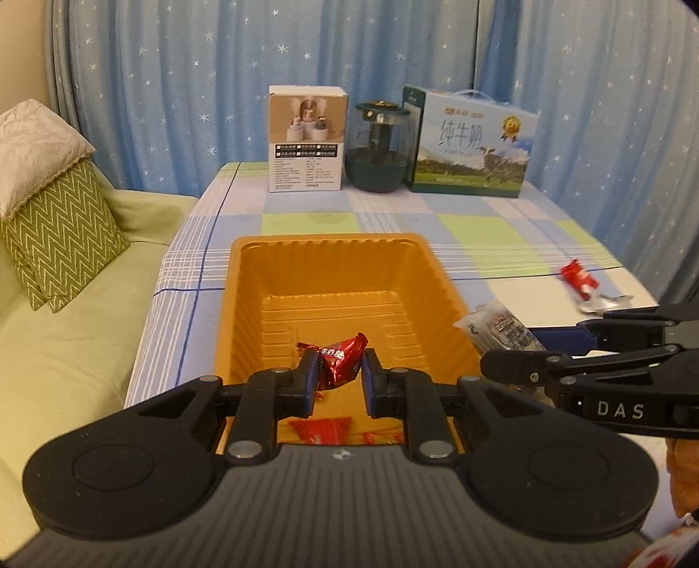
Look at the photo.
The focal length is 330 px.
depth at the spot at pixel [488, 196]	64.7 cm
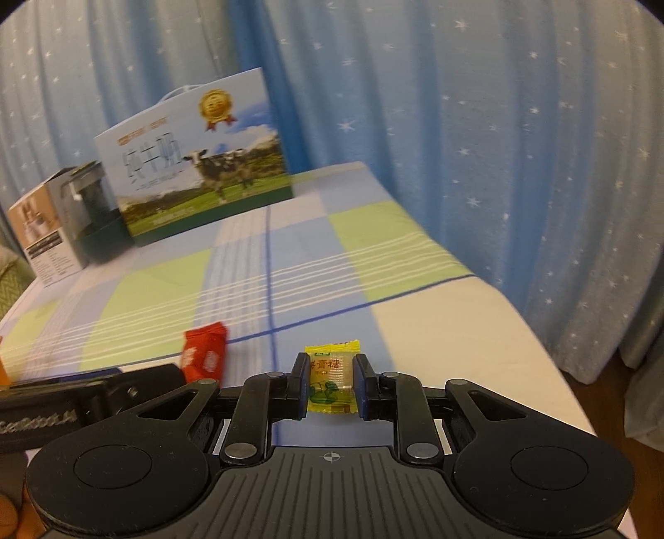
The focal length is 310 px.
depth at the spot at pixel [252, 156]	39.8 cm
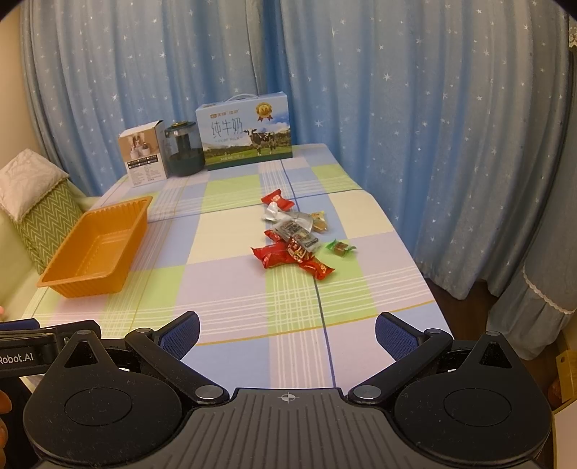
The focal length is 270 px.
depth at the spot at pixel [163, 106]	95.9 cm
